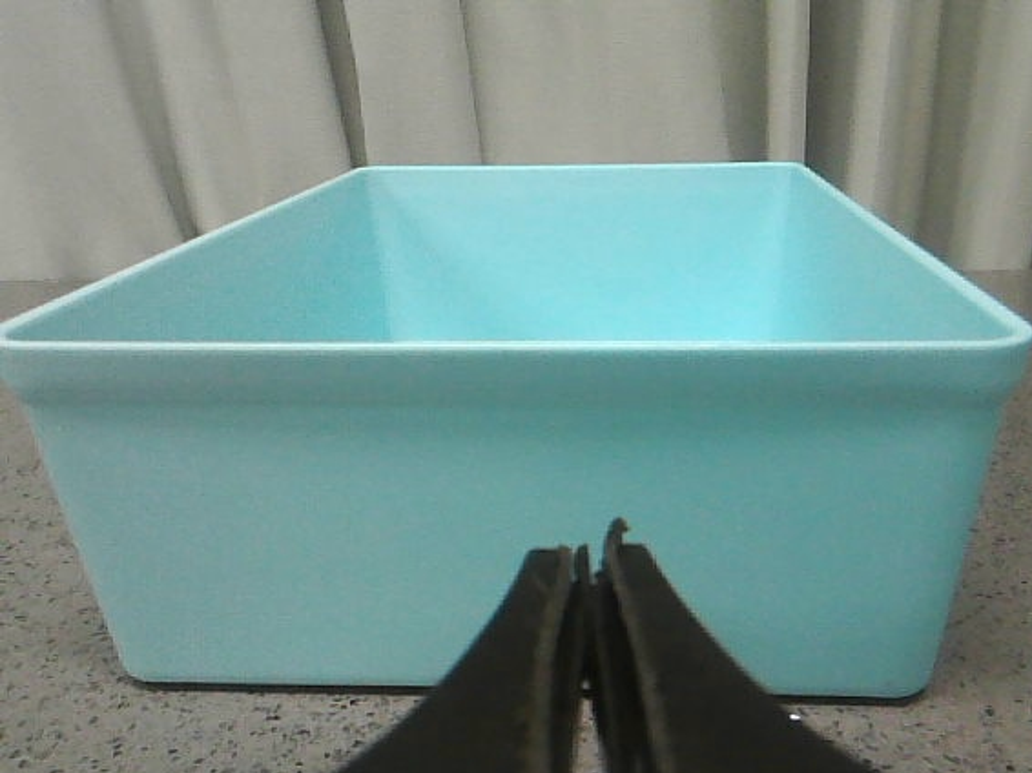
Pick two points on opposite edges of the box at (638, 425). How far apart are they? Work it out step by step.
True span ≈ 22.0 cm
Edge pixels: (30, 414), (994, 433)
Apparent span = √((994 − 30)² + (433 − 414)²) = 964 px
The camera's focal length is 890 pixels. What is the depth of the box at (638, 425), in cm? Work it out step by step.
Depth = focal length × true span / apparent span = 890 × 22.0 / 964 = 20.3 cm
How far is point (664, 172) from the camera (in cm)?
47.7
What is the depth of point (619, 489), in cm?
20.8
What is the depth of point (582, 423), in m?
0.20
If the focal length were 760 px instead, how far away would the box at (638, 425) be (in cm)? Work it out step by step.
Depth = focal length × true span / apparent span = 760 × 22.0 / 964 = 17.3 cm
